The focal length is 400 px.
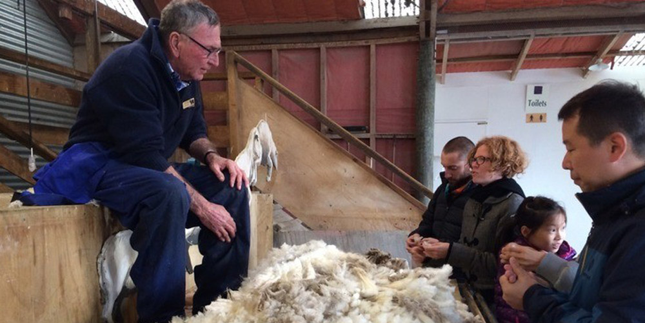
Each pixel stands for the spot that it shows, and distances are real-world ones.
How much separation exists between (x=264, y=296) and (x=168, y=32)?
114 cm

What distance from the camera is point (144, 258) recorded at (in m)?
1.33

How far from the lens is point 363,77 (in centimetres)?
549

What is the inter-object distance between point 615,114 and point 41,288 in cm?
165

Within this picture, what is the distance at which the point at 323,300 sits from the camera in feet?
3.79

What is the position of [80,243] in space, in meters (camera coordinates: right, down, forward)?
(-0.82, 0.28, 1.35)

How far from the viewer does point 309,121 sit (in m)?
5.62

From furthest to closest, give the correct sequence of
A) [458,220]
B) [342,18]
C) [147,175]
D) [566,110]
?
[342,18], [458,220], [147,175], [566,110]

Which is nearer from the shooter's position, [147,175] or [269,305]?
[269,305]

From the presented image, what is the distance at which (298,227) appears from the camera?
418 centimetres

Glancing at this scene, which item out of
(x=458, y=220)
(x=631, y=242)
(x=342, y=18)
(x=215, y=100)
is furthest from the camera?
(x=342, y=18)

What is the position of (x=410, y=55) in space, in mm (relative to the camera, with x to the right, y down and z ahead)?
(1165, -1404, 5246)

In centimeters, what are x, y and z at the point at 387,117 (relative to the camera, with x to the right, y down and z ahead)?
(89, -60, 542)

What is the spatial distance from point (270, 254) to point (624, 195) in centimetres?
140

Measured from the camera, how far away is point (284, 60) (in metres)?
5.62

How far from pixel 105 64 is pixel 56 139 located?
2.51m

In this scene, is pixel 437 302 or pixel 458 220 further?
pixel 458 220

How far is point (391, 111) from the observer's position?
5.40 m

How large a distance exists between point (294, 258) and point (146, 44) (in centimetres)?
108

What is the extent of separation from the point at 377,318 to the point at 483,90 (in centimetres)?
606

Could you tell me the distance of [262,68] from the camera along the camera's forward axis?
5695mm

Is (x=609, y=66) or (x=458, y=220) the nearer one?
(x=458, y=220)

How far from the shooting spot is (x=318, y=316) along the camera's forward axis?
1.10 metres
